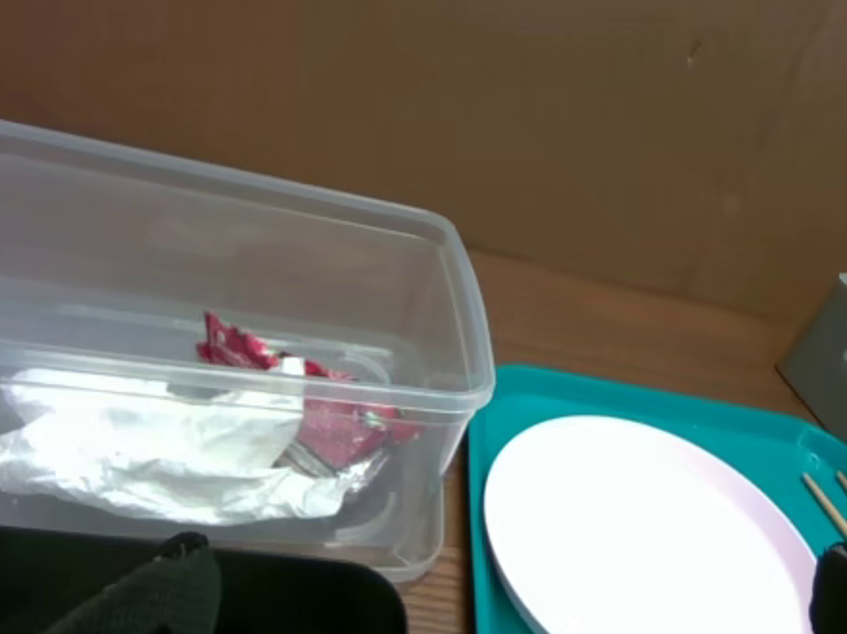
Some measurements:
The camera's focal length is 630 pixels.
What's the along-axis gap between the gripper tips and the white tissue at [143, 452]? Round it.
About 13 cm, forward only.
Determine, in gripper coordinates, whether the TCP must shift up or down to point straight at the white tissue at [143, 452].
You'd move down.
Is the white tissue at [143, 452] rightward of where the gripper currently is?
No.
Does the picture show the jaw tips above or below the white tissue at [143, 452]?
In the picture, the jaw tips are below the white tissue at [143, 452].
